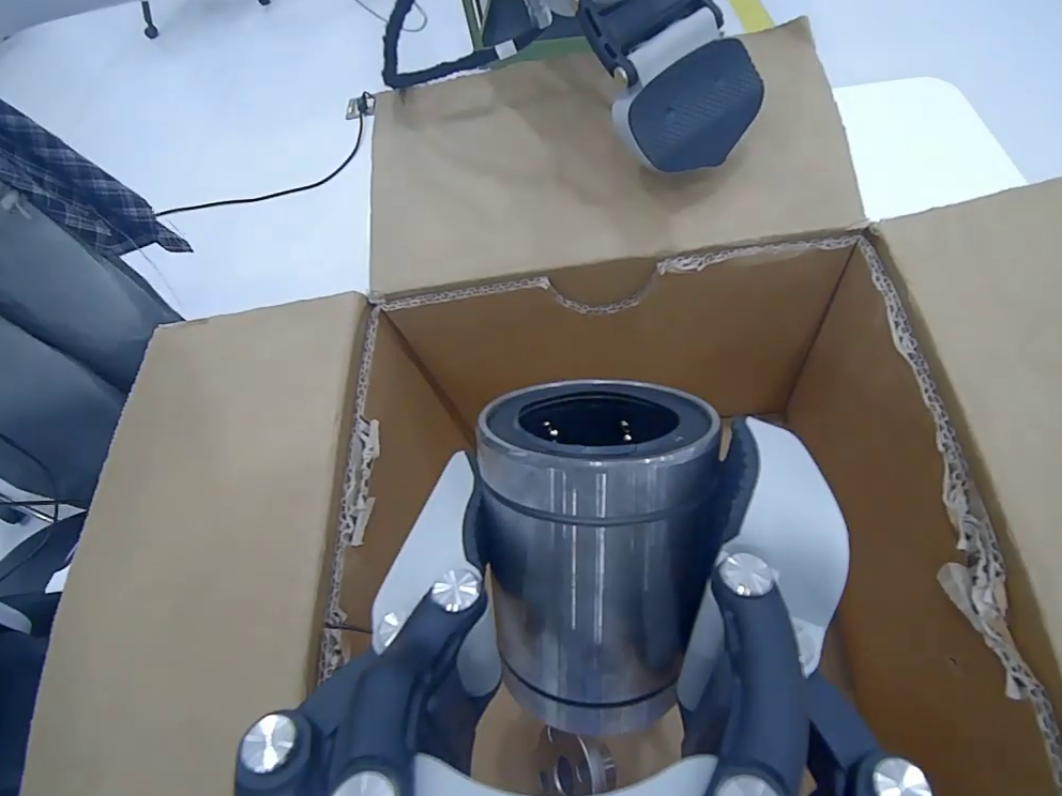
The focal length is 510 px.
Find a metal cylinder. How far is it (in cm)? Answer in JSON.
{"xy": [600, 478], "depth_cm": 8.6}
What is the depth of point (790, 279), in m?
0.233
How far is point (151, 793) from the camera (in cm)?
16.6
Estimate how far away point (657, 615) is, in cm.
9.8
